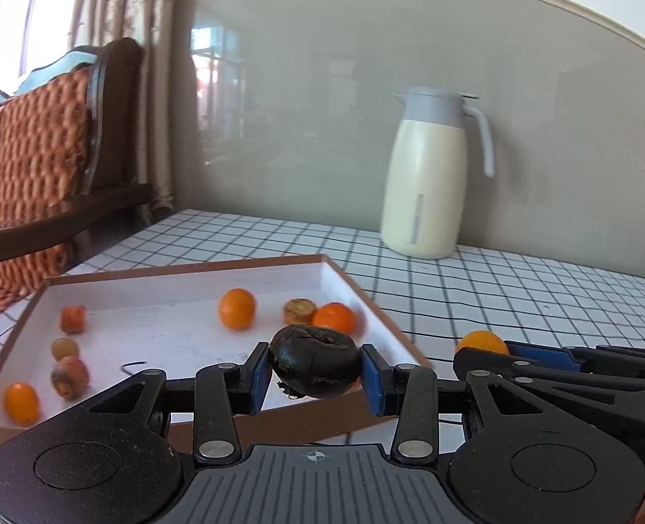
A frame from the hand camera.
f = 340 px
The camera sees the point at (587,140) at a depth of 0.503 meters.
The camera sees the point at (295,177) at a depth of 0.670 meters.
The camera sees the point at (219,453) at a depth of 0.058 meters.
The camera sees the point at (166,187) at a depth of 0.704 meters.
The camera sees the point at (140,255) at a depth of 0.465 meters.
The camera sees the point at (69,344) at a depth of 0.229 meters.
